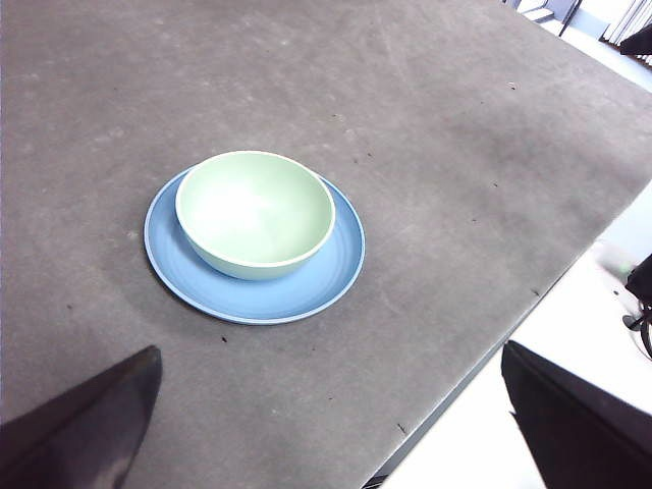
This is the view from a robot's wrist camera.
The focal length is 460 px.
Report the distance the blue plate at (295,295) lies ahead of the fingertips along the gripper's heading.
26.8 cm
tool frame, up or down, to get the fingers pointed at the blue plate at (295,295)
Down
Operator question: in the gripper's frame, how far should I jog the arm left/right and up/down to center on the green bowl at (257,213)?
7.9 cm left / 6.4 cm down
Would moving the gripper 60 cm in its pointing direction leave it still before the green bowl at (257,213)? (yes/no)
No
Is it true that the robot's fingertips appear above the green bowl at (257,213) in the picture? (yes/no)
No
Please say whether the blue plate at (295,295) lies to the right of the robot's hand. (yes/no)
No
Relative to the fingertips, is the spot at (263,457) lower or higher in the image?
Lower
